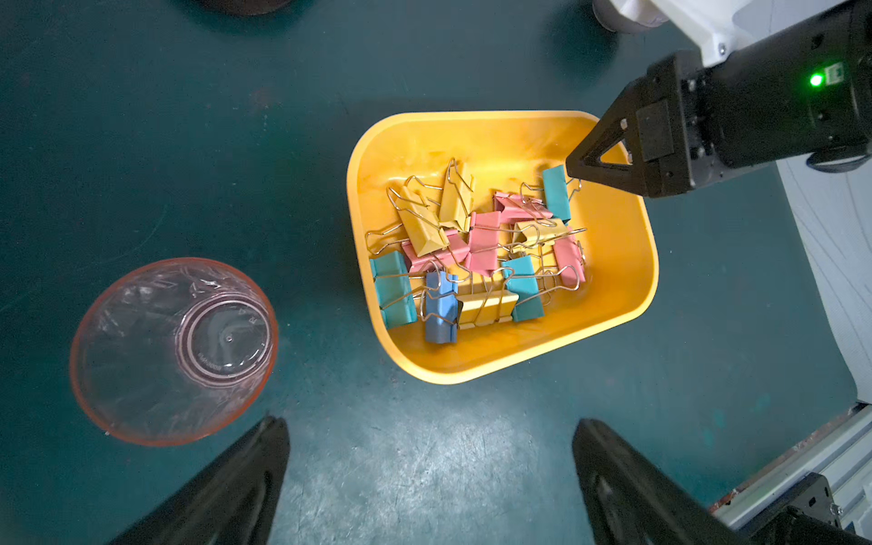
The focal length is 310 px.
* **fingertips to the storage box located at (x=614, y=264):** 25.6 centimeters
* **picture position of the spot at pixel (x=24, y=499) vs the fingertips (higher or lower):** lower
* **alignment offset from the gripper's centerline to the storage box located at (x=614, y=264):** right: 16.9 centimeters, then down: 3.9 centimeters
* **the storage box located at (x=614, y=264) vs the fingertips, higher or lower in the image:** higher
